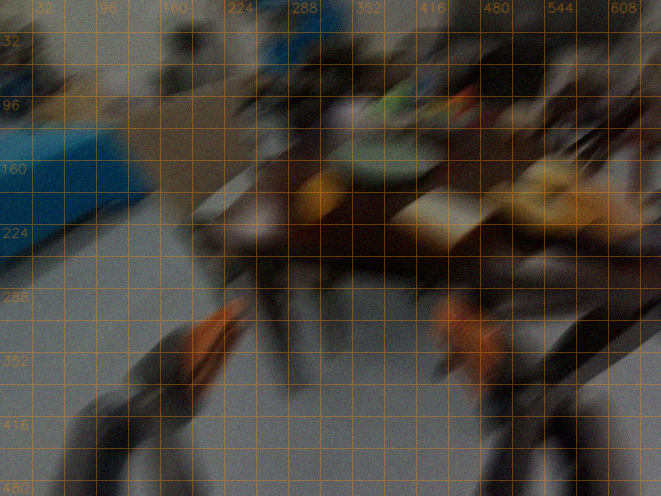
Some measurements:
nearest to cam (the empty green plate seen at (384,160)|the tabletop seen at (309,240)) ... The tabletop.
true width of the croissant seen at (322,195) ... 3 inches.
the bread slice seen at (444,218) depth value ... 16 inches.
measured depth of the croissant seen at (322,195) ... 17 inches.
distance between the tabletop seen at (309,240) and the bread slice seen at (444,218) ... 9 inches.
